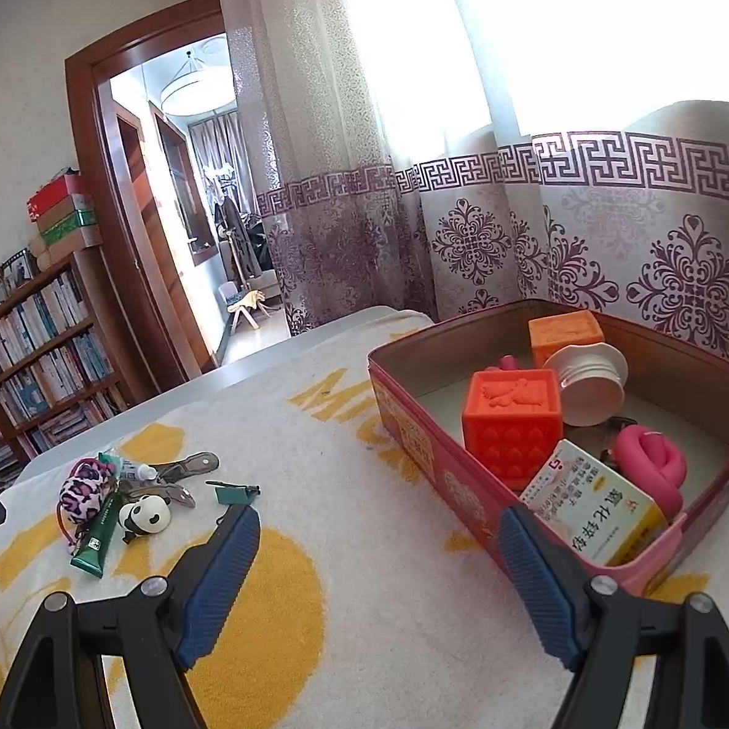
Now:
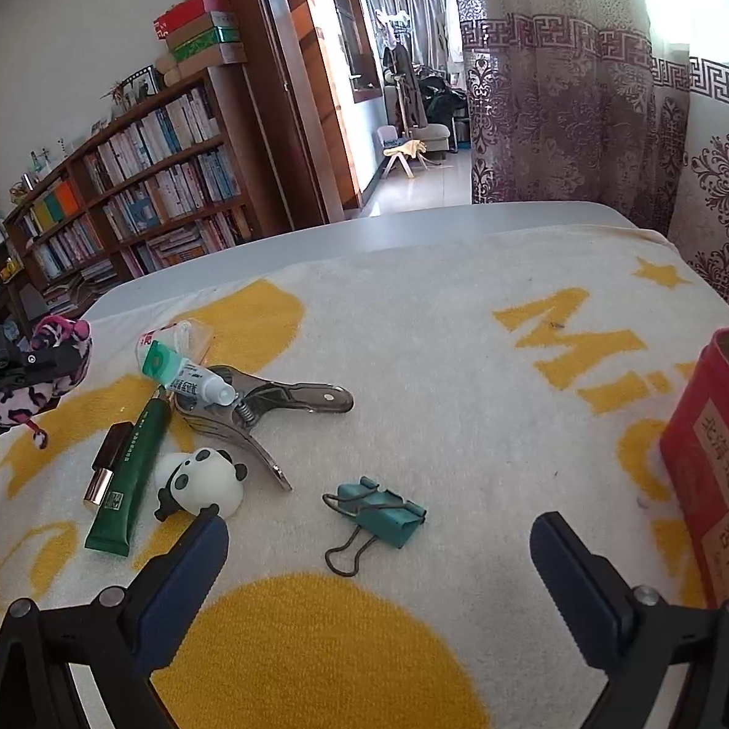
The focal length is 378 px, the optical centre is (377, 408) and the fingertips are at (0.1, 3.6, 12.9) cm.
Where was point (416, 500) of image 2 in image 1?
[254, 484]
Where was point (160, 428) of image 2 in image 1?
[116, 502]
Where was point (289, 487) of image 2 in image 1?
[193, 504]
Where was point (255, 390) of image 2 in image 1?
[165, 470]
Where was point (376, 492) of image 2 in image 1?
[234, 487]
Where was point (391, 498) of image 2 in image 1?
[242, 487]
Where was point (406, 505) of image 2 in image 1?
[249, 486]
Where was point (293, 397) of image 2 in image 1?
[187, 468]
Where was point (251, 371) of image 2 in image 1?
[161, 463]
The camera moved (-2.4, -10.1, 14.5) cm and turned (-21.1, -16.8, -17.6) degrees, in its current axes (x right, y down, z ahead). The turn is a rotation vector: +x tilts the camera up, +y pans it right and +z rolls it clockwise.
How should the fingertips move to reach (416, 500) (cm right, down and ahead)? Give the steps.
Same point in image 1: (254, 484)
Lens distortion: small
Corrected for the turn = (254, 484) rotated by (21.1, 16.8, 17.6) degrees = (373, 322)
Shift in y = 322 - 500 = -178 px
Pixels from centre = 322 - 408 = -86 px
Depth = (focal length * move down - pixels from centre * move ahead) / shift = (378 * (-10.1) - (-86) * 14.5) / (-178) = (-3817.8 - (-1247)) / (-178) = -2570.8 / (-178) = 14.4 cm
Right of the camera = (x - centre x) * depth / focal length = (416 - 377) * 14.4 / 378 = 1.5 cm
Down from the camera = (y - centre y) * depth / focal length = (500 - 408) * 14.4 / 378 = 3.5 cm
From the fingertips = (right, down, depth) - fingertips = (1.5, 3.5, 14.4) - (0.1, 3.6, 12.9) = (1.4, -0.1, 1.5) cm
Between the fingers? maybe
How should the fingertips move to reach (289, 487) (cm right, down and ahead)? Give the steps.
Same point in image 1: (193, 504)
Lens distortion: large, but it has little effect on this depth
Corrected for the turn = (193, 504) rotated by (21.1, 16.8, 17.6) degrees = (318, 323)
Shift in y = 323 - 487 = -164 px
Pixels from centre = 323 - 408 = -85 px
Depth = (focal length * move down - pixels from centre * move ahead) / shift = (378 * (-10.1) - (-85) * 14.5) / (-164) = (-3817.8 - (-1232.5)) / (-164) = -2585.3 / (-164) = 15.8 cm
Right of the camera ≈ -3.8 cm
Down from the camera ≈ 3.4 cm
From the fingertips = (right, down, depth) - fingertips = (-3.8, 3.4, 15.8) - (0.1, 3.6, 12.9) = (-3.9, -0.2, 2.9) cm
Between the fingers? no
